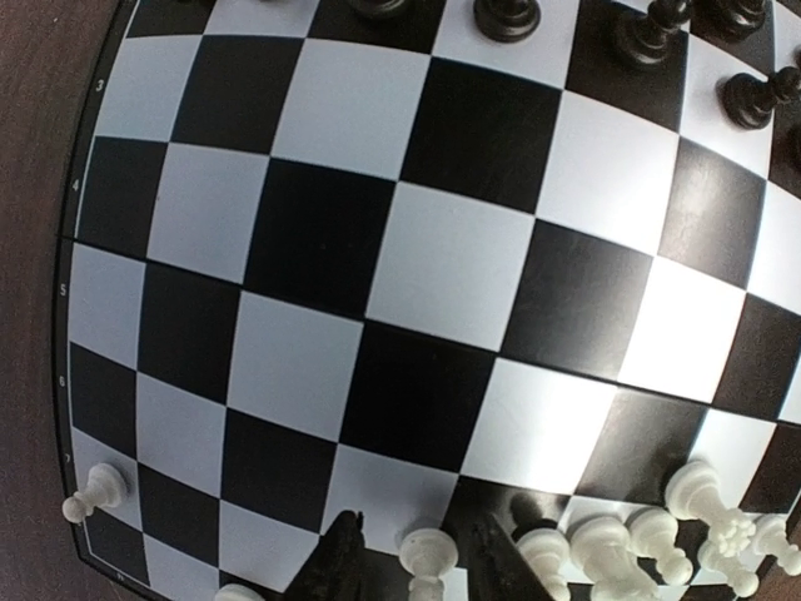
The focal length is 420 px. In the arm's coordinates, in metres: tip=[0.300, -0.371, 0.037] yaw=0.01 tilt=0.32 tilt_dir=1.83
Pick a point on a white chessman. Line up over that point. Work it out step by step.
White chessman: pixel (693, 487)
Going straight down, the gripper lands at: (417, 520)
Gap right in the picture ≈ 0.074 m
Gap up in the picture ≈ 0.007 m
Picture right, in the arm's axes = (cos(yaw), sin(yaw)) = (cos(0.01), sin(0.01)) = (1.000, 0.010)
Picture up, in the arm's axes = (-sin(yaw), cos(yaw)) = (-0.010, 1.000)
Move = gap right * picture right + gap up * picture up = 0.074 * (1.000, 0.010) + 0.007 * (-0.010, 1.000) = (0.074, 0.008) m
Target = tip + move = (0.300, -0.371) + (0.074, 0.008) = (0.374, -0.363) m
Distance to move = sqrt(0.074^2 + 0.008^2) = 0.074 m
Lined up already (within 0.02 m)? 0.074 >= 0.02, so no
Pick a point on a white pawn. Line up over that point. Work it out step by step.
White pawn: pixel (107, 488)
Going straight down, the gripper lands at: (417, 520)
Gap right in the picture ≈ -0.101 m
Gap up in the picture ≈ -0.006 m (as if seen from straight overhead; perspective puts the point's pixel above the landing spot)
Picture right, in the arm's axes = (cos(yaw), sin(yaw)) = (cos(0.01), sin(0.01)) = (1.000, 0.010)
Picture up, in the arm's axes = (-sin(yaw), cos(yaw)) = (-0.010, 1.000)
Move = gap right * picture right + gap up * picture up = -0.101 * (1.000, 0.010) + (-0.006) * (-0.010, 1.000) = (-0.101, -0.007) m
Target = tip + move = (0.300, -0.371) + (-0.101, -0.007) = (0.199, -0.378) m
Distance to move = sqrt((-0.101)^2 + (-0.007)^2) = 0.101 m
Lined up already (within 0.02 m)? 0.101 >= 0.02, so no
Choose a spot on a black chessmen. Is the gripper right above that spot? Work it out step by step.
Black chessmen: pixel (643, 36)
Going straight down, the gripper lands at: (417, 520)
Gap right in the picture ≈ 0.051 m
Gap up in the picture ≈ 0.117 m
Picture right, in the arm's axes = (cos(yaw), sin(yaw)) = (cos(0.01), sin(0.01)) = (1.000, 0.010)
Picture up, in the arm's axes = (-sin(yaw), cos(yaw)) = (-0.010, 1.000)
Move = gap right * picture right + gap up * picture up = 0.051 * (1.000, 0.010) + 0.117 * (-0.010, 1.000) = (0.050, 0.118) m
Target = tip + move = (0.300, -0.371) + (0.050, 0.118) = (0.350, -0.253) m
Distance to move = sqrt(0.050^2 + 0.118^2) = 0.128 m
Lined up (within 0.02 m)? 0.128 >= 0.02, so no
